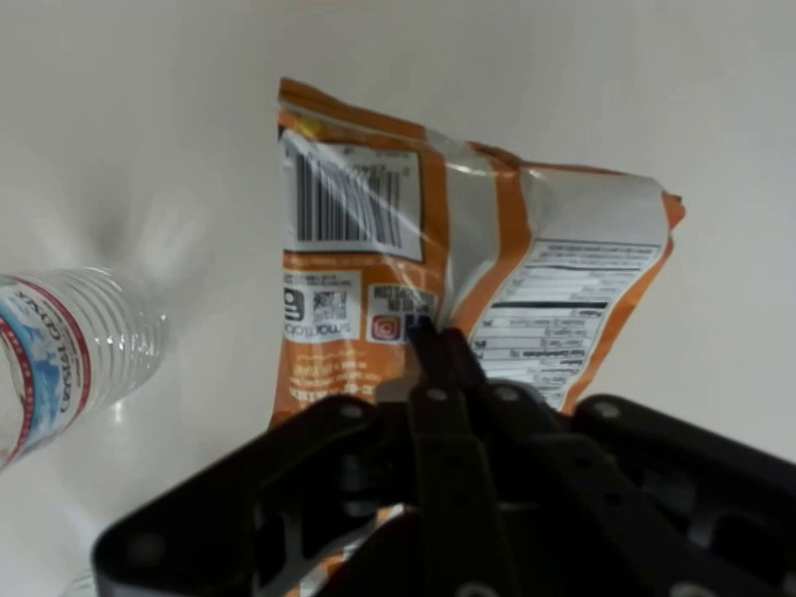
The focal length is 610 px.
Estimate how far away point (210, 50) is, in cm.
29.2
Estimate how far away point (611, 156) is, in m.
0.29
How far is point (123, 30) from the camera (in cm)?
29.4
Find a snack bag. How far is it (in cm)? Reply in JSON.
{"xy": [468, 237], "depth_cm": 15.4}
